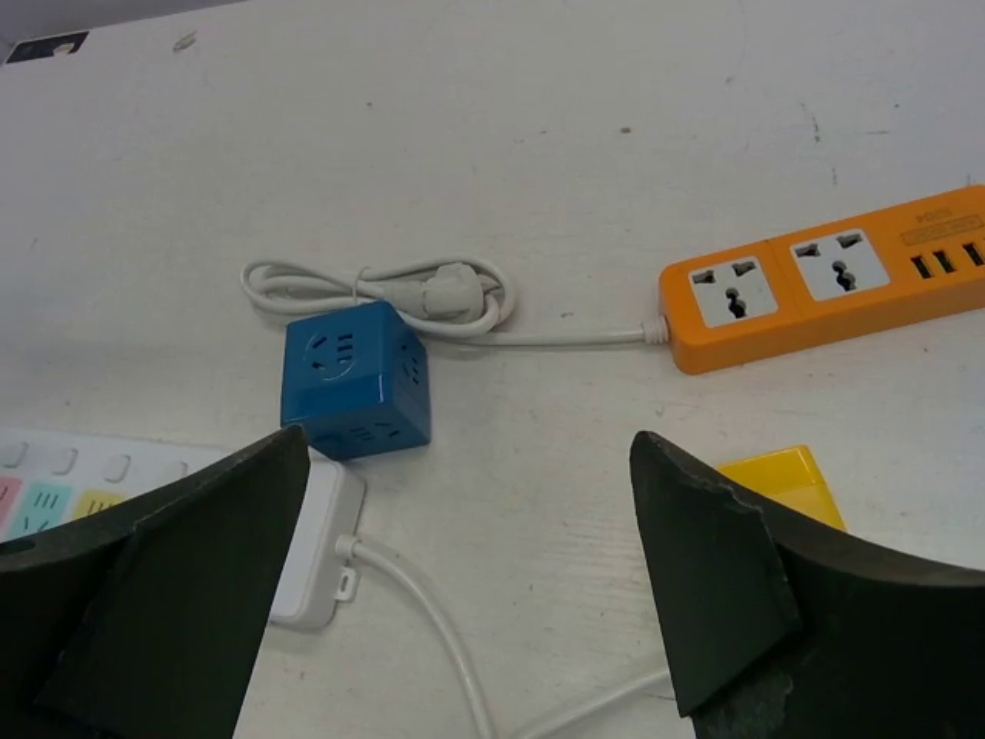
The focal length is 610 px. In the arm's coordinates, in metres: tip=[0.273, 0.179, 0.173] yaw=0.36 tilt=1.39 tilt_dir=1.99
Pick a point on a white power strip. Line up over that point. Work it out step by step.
White power strip: at (59, 478)
Going straight down, the gripper lands at: (573, 568)
Error right in the picture ≈ -0.294 m
Error up in the picture ≈ 0.056 m
Picture right, in the arm's axes = (cos(yaw), sin(yaw)) = (cos(0.36), sin(0.36)) = (0.936, 0.352)
Picture up, in the arm's axes = (-sin(yaw), cos(yaw)) = (-0.352, 0.936)
Move = error right × picture right + error up × picture up = -0.294 × (0.936, 0.352) + 0.056 × (-0.352, 0.936) = (-0.295, -0.051) m
New position = tip + move = (0.273, 0.179) + (-0.295, -0.051) = (-0.022, 0.128) m
Distance to move = √((-0.295)² + (-0.051)²) = 0.299 m
Already lined up (within 0.02 m)? 0.299 ≥ 0.02, so no
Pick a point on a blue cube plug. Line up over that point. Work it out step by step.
Blue cube plug: at (354, 388)
Going straight down, the gripper lands at: (573, 568)
Error right in the picture ≈ -0.090 m
Error up in the picture ≈ 0.075 m
Picture right, in the arm's axes = (cos(yaw), sin(yaw)) = (cos(0.36), sin(0.36)) = (0.936, 0.352)
Picture up, in the arm's axes = (-sin(yaw), cos(yaw)) = (-0.352, 0.936)
Move = error right × picture right + error up × picture up = -0.090 × (0.936, 0.352) + 0.075 × (-0.352, 0.936) = (-0.111, 0.039) m
New position = tip + move = (0.273, 0.179) + (-0.111, 0.039) = (0.162, 0.218) m
Distance to move = √((-0.111)² + 0.039²) = 0.118 m
Already lined up (within 0.02 m)? 0.118 ≥ 0.02, so no
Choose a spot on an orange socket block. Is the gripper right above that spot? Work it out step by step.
Orange socket block: at (901, 265)
Going straight down, the gripper lands at: (573, 568)
Error right in the picture ≈ 0.160 m
Error up in the picture ≈ 0.119 m
Picture right, in the arm's axes = (cos(yaw), sin(yaw)) = (cos(0.36), sin(0.36)) = (0.936, 0.352)
Picture up, in the arm's axes = (-sin(yaw), cos(yaw)) = (-0.352, 0.936)
Move = error right × picture right + error up × picture up = 0.160 × (0.936, 0.352) + 0.119 × (-0.352, 0.936) = (0.108, 0.168) m
New position = tip + move = (0.273, 0.179) + (0.108, 0.168) = (0.381, 0.347) m
Distance to move = √(0.108² + 0.168²) = 0.200 m
Lined up (within 0.02 m)? 0.200 ≥ 0.02, so no
